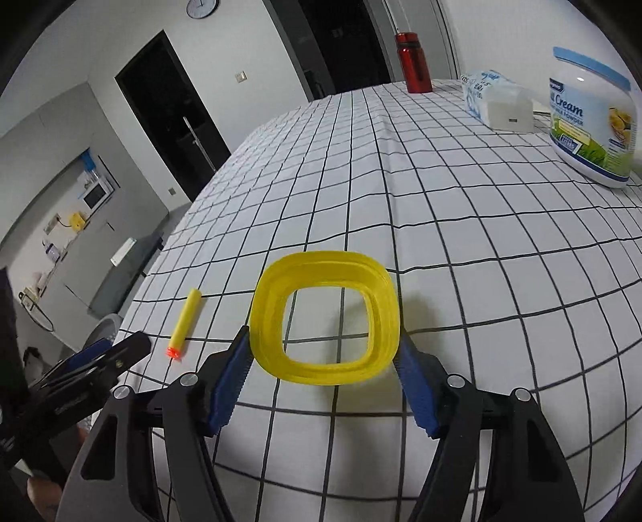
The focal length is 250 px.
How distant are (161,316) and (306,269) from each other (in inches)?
7.95

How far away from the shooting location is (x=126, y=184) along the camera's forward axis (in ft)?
6.73

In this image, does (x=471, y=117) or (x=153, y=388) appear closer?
(x=153, y=388)

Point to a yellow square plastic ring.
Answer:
(269, 321)

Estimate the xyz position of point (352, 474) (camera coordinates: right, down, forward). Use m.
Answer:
(0.016, 0.102, 0.093)

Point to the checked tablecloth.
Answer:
[441, 225]

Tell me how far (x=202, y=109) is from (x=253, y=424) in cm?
254.1

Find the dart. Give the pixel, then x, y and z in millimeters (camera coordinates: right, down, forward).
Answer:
(185, 317), at (-126, 40, 200)

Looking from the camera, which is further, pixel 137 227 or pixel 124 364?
pixel 137 227

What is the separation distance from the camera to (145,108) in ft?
5.67

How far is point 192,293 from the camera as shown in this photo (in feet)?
0.70

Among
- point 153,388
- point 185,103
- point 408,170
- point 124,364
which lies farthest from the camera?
point 185,103

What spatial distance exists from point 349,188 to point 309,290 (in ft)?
0.44

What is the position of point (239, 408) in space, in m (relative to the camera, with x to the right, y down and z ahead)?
(-0.054, 0.088, 0.137)

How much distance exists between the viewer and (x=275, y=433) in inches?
4.76

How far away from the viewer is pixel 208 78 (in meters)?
1.50

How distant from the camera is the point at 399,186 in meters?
0.23

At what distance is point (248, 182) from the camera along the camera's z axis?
0.38m

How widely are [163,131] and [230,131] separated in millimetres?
1003

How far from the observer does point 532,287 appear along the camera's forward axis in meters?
0.12
